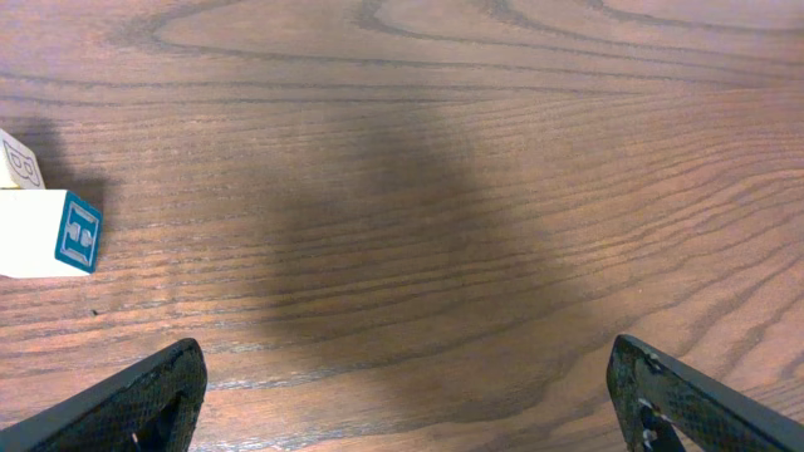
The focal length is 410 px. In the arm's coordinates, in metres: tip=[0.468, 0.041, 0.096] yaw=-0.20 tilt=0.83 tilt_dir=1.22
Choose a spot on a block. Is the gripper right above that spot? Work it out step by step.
Block: pixel (52, 224)
Going straight down, the gripper lands at: (362, 382)
Gap right in the picture ~ -0.129 m
Gap up in the picture ~ 0.057 m
Picture right, in the arm's axes = (cos(yaw), sin(yaw)) = (cos(-0.20), sin(-0.20)) = (0.980, -0.199)
Picture up, in the arm's axes = (-sin(yaw), cos(yaw)) = (0.199, 0.980)
Move = gap right * picture right + gap up * picture up = -0.129 * (0.980, -0.199) + 0.057 * (0.199, 0.980) = (-0.115, 0.082) m
Goal = tip + move = (0.468, 0.041) + (-0.115, 0.082) = (0.353, 0.123) m
Length of the move = sqrt((-0.115)**2 + 0.082**2) = 0.141 m
Lined up (within 0.02 m)? 0.141 >= 0.02, so no
